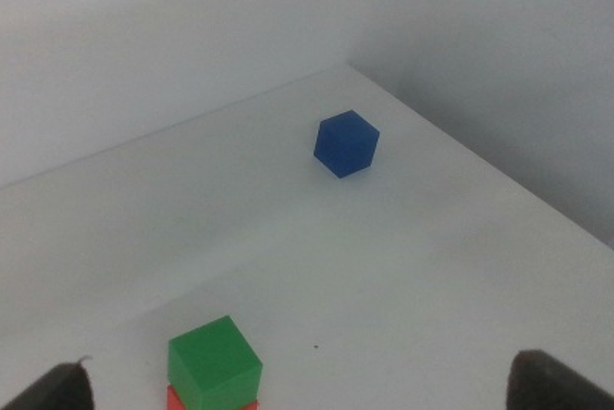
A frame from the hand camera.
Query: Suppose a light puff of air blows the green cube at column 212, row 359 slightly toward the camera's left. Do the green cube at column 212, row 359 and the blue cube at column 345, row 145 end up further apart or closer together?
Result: Further apart
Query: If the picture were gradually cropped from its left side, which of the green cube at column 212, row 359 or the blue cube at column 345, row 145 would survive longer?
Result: The blue cube
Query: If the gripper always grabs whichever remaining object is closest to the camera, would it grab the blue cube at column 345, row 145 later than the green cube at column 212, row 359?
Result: Yes
